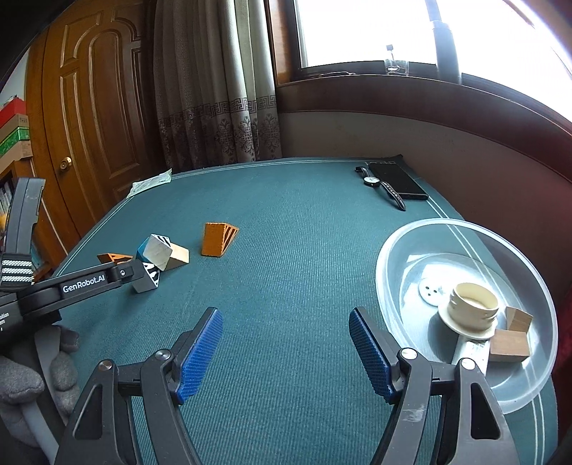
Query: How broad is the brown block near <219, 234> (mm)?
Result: 36 millimeters
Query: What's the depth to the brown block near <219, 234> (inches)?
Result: 10.1 inches
